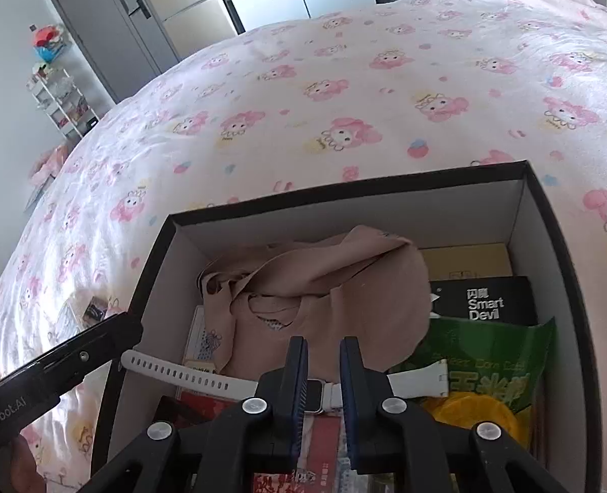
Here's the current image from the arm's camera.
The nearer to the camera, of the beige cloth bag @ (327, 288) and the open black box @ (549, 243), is the open black box.
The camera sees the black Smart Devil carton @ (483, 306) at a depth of 18 centimetres.
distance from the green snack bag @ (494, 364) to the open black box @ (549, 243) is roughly 8 centimetres
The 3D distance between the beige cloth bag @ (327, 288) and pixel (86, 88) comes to 289 centimetres.
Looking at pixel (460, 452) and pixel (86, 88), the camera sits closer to pixel (460, 452).
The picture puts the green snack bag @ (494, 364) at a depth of 15 centimetres.
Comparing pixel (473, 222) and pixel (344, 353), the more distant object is pixel (473, 222).
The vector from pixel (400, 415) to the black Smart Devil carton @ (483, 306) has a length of 15 centimetres.
